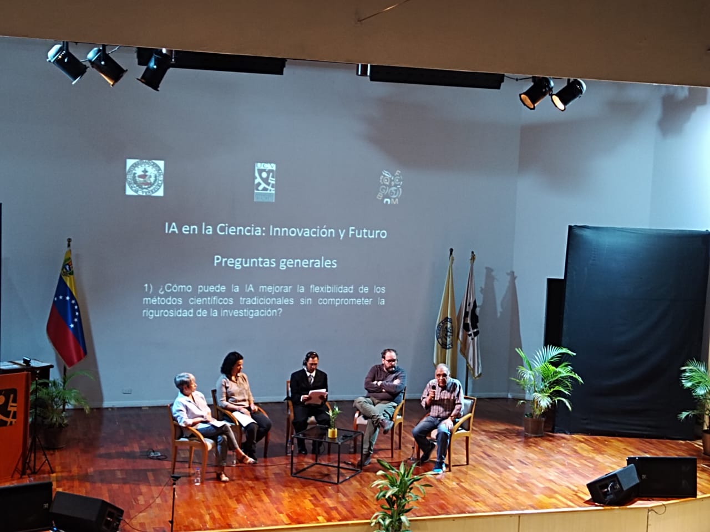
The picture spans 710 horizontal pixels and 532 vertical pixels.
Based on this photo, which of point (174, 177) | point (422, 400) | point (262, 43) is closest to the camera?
point (262, 43)

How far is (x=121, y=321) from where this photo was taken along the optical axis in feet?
30.1

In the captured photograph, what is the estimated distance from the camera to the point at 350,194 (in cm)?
987

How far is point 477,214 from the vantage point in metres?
10.3

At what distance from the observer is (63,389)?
7602 millimetres

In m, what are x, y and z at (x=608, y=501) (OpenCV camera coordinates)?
(2.03, 1.89, 6.38)

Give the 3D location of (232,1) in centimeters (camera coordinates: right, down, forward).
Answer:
(-74, -159, 477)

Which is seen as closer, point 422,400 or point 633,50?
point 633,50

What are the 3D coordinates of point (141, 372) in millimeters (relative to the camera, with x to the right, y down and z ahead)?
(-2492, 1241, 9281)

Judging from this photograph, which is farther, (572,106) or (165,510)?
(572,106)

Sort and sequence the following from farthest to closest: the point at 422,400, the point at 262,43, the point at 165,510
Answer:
the point at 422,400, the point at 165,510, the point at 262,43

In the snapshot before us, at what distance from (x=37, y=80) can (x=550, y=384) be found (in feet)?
22.2

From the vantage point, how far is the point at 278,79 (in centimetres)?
953

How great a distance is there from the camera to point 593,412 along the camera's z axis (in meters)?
8.99

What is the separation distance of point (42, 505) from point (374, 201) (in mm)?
5670

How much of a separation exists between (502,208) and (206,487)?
5.56 meters

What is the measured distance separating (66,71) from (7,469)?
3.68 meters

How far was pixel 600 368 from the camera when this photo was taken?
898 centimetres

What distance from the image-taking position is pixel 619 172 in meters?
9.84

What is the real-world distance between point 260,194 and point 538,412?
408cm

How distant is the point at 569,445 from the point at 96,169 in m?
6.05

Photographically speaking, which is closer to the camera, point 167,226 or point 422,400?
point 422,400

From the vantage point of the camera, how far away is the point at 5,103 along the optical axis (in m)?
8.63
